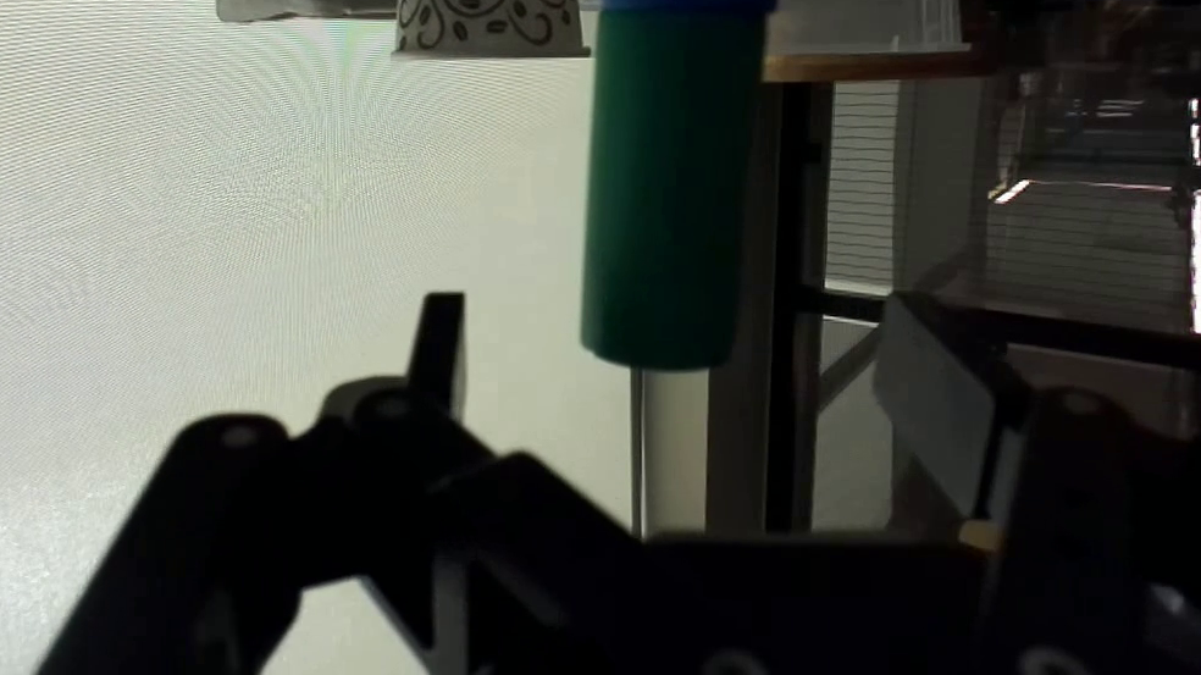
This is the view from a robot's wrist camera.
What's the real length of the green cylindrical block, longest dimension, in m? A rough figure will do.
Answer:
0.06m, roughly.
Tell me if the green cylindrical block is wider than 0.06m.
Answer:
No
